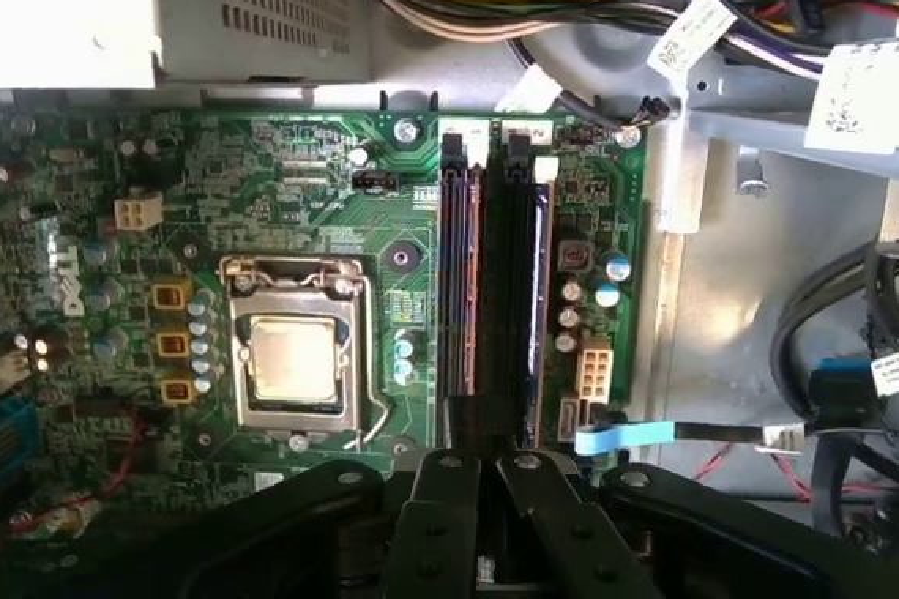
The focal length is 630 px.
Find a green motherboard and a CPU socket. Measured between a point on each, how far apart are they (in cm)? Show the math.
Green motherboard: at (234, 271), depth ≈ 21.7 cm
CPU socket: at (302, 314), depth ≈ 22.0 cm
Gap across the image ≈ 2.8 cm
Depth gap = 22.0 - 21.7 = 0.3 cm
Straight-line distance = √(gap across the image² + depth gap²) = √(2.8² + 0.3²) = 2.8 cm
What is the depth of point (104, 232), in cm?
21.6
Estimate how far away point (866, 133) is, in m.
0.102
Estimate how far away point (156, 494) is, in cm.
24.5
